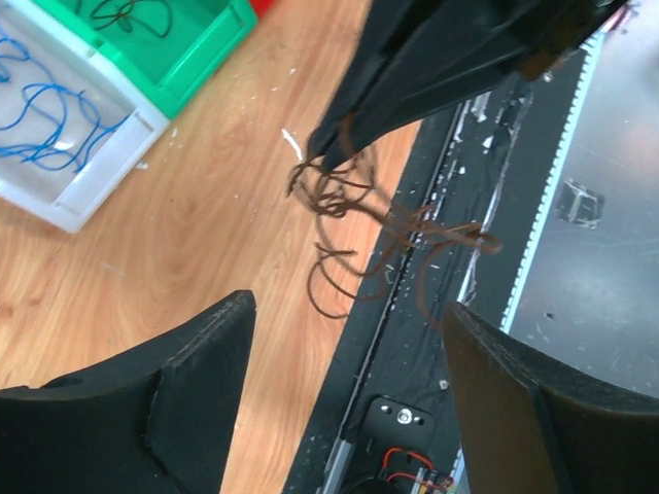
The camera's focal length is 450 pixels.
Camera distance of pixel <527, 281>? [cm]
roughly 46.1 centimetres
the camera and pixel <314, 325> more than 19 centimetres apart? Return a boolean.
true
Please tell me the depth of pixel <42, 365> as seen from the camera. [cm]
roughly 37.7 centimetres
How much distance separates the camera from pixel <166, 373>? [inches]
roughly 3.3 inches
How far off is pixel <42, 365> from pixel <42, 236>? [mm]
roughly 109 millimetres
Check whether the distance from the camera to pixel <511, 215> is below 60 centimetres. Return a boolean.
true
